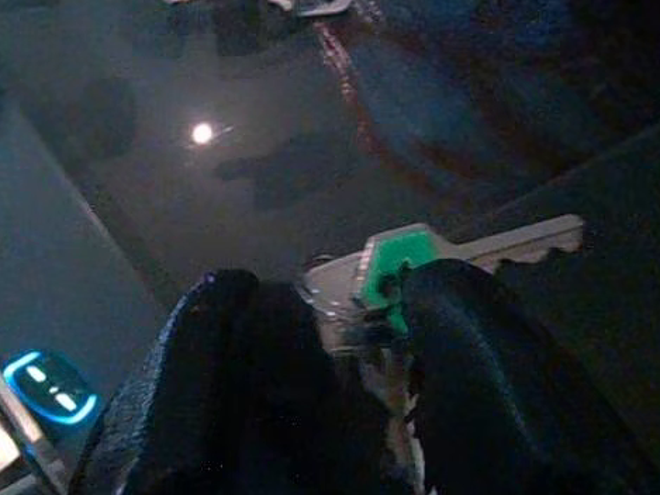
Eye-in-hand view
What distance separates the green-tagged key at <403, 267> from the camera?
10.1 centimetres
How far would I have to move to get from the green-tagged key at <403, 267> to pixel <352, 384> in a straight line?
2.4 centimetres
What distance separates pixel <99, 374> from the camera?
9.7 centimetres
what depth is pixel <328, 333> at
10.6 centimetres
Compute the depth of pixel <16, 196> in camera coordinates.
10.5 centimetres
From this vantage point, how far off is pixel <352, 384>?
10.6 centimetres
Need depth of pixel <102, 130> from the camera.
11.1 centimetres
